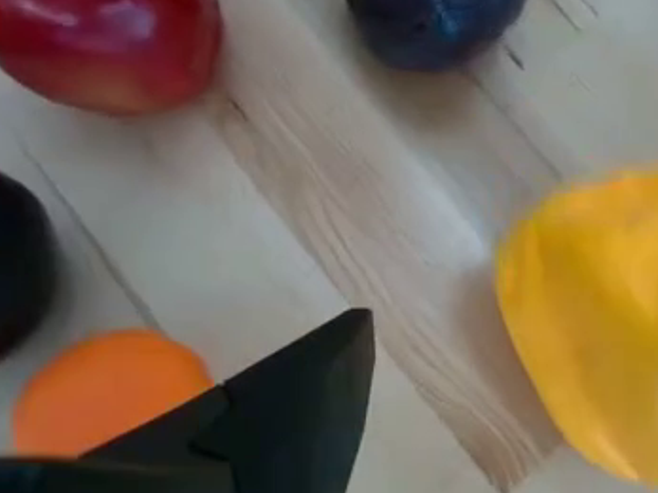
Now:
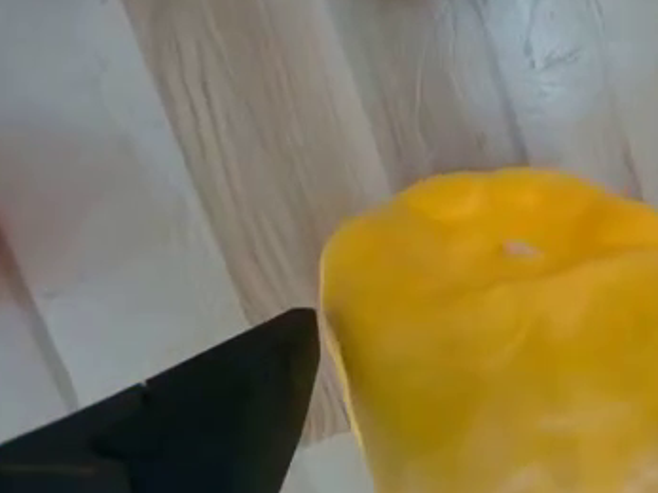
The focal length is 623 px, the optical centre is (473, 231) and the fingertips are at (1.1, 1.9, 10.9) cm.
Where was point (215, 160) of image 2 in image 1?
[362, 284]
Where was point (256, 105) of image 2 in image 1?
[378, 231]
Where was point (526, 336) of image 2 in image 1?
out of view
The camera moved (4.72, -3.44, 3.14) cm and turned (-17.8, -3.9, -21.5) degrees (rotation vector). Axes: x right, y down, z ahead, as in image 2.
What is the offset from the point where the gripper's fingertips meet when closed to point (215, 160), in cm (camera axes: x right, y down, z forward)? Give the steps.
Same point in image 1: (362, 284)
Lens distortion: small
With the camera's turn undone = (362, 284) rotated by (17.8, 3.9, 21.5) degrees = (427, 55)
Shift in x = 427 - 215 = 212 px
Pixels from centre = 427 - 473 = -46 px
Depth = (focal length * move right - pixels from centre * move ahead) / shift = (623 * 4.72 - (-46) * 3.14) / 212 = (2940.56 - (-144.44)) / 212 = 3085 / 212 = 14.6 cm
Right of the camera = (x - centre x) * depth / focal length = (215 - 473) * 14.6 / 623 = -6.0 cm
Down from the camera = (y - centre y) * depth / focal length = (160 - 231) * 14.6 / 623 = -1.7 cm
Offset = (right, down, depth) - fingertips = (-6.0, -1.7, 14.6) - (1.1, 1.9, 10.9) = (-7.1, -3.6, 3.7) cm
Between the fingers? no
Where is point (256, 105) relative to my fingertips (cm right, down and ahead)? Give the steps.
Same point in image 1: (378, 231)
Lens distortion: small
With the camera's turn undone = (378, 231) rotated by (17.8, 3.9, 21.5) degrees = (460, 7)
Shift in x = 460 - 256 = 204 px
Pixels from centre = 460 - 473 = -13 px
Depth = (focal length * move right - pixels from centre * move ahead) / shift = (623 * 4.72 - (-13) * 3.14) / 204 = (2940.56 - (-40.82)) / 204 = 2981.38 / 204 = 14.6 cm
Right of the camera = (x - centre x) * depth / focal length = (256 - 473) * 14.6 / 623 = -5.1 cm
Down from the camera = (y - centre y) * depth / focal length = (105 - 231) * 14.6 / 623 = -3.0 cm
Offset = (right, down, depth) - fingertips = (-5.1, -3.0, 14.6) - (1.1, 1.9, 10.9) = (-6.2, -4.9, 3.7) cm
Between the fingers? no
